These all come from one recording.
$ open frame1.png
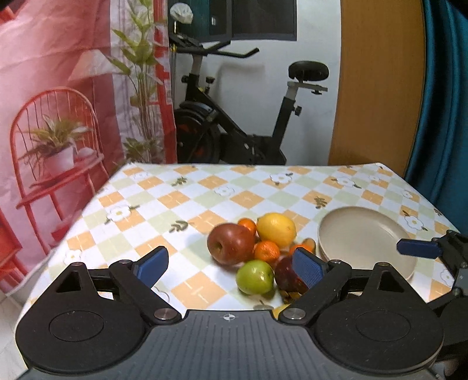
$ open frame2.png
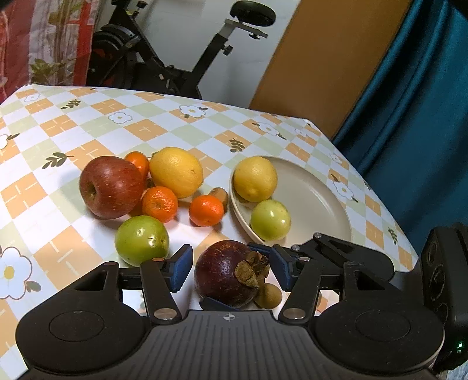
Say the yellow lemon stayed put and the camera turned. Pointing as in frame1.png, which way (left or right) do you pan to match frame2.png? Right
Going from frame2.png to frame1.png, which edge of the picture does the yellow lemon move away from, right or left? Left
